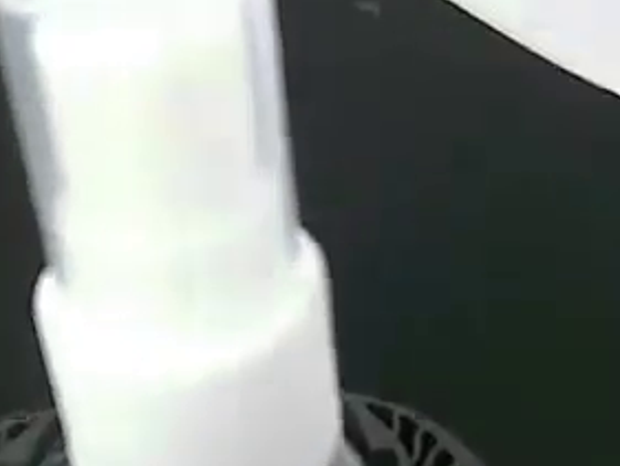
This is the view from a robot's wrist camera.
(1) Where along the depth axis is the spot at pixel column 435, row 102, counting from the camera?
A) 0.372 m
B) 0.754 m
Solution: A) 0.372 m
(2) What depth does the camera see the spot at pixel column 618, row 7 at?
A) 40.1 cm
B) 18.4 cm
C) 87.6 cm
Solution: A) 40.1 cm
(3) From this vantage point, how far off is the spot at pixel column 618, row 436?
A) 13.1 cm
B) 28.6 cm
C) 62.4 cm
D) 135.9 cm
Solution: B) 28.6 cm
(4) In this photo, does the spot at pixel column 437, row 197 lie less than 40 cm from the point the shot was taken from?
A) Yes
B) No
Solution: A) Yes
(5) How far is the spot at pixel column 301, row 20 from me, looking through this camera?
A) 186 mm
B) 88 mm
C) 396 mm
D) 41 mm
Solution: C) 396 mm
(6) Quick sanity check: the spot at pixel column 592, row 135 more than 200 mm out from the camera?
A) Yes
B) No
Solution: A) Yes
